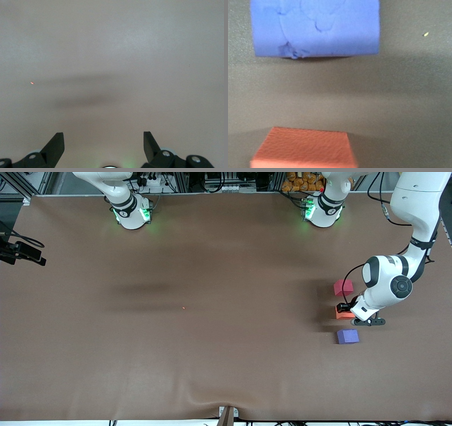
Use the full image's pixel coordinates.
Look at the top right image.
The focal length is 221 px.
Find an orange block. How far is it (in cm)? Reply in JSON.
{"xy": [303, 162], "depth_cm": 12.5}
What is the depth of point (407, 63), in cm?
16.7
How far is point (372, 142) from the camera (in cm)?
18.2
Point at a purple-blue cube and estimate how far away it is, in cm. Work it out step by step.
Location: (315, 12)
Endpoints: (250, 15), (379, 15)
Span in the image = 379 - 250 = 129 px
Actual span ≈ 6.1 cm
Distance from the camera = focal length × actual span / span in the image = 221 × 6.1 / 129 = 10.5 cm
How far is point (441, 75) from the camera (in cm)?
17.0
